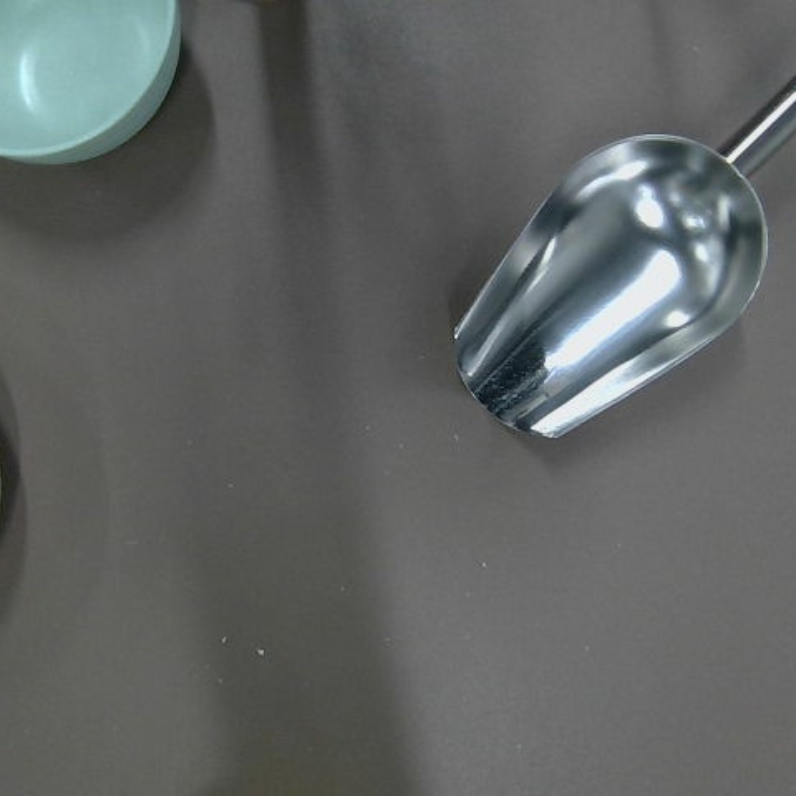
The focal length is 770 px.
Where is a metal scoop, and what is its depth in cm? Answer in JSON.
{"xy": [639, 261], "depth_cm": 35.1}
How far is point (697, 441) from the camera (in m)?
0.366
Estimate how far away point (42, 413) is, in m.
0.397
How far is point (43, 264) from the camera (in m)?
0.401
